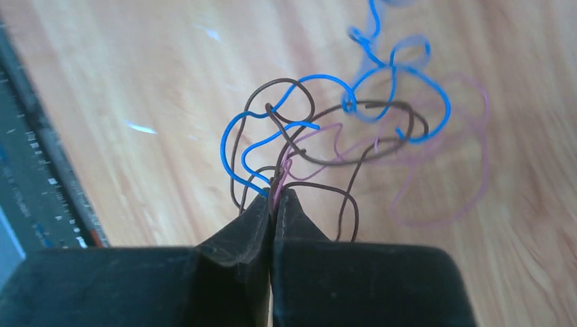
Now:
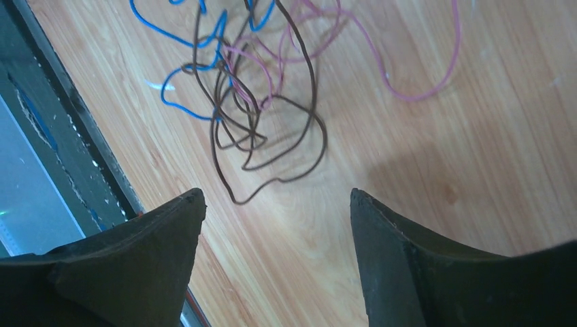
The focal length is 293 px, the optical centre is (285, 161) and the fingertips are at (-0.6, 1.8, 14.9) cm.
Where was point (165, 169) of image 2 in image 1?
[132, 196]
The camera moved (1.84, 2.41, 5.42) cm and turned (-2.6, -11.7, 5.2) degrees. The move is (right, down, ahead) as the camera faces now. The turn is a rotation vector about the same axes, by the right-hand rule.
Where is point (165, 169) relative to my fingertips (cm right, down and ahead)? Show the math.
Match in image 1: (132, 196)
Lens distortion: small
With the camera's turn undone = (132, 196) rotated by (2.6, 11.7, -5.2) degrees = (205, 190)
Shift in x = 205 − 165 = 40 px
Pixels from centre = 205 − 285 = -80 px
Depth = (focal length × move right − pixels from centre × move ahead) / shift = (293 × 1.84 − (-80) × 5.42) / 40 = (539.12 − (-433.6)) / 40 = 972.72 / 40 = 24.3 cm
Right of the camera ≈ -10.1 cm
Down from the camera ≈ 0.6 cm
From the fingertips = (right, down, depth) − fingertips = (-10.1, 0.6, 24.3) − (-0.6, 1.8, 14.9) = (-9.5, -1.2, 9.4) cm
Between the fingers? no
